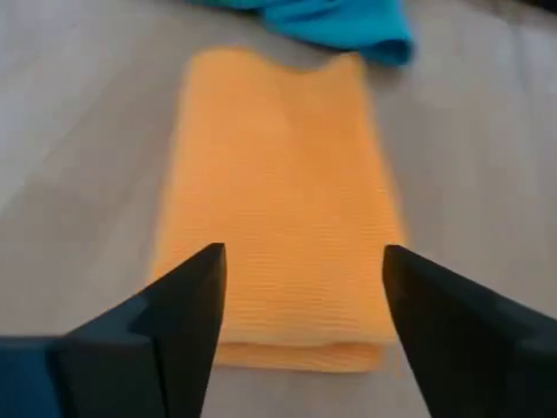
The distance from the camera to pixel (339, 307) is 0.15 metres.
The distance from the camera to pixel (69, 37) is 0.24 metres.
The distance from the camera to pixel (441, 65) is 0.32 metres.
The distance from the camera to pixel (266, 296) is 0.15 metres.
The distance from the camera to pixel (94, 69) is 0.23 metres.
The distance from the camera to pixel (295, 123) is 0.21 metres.
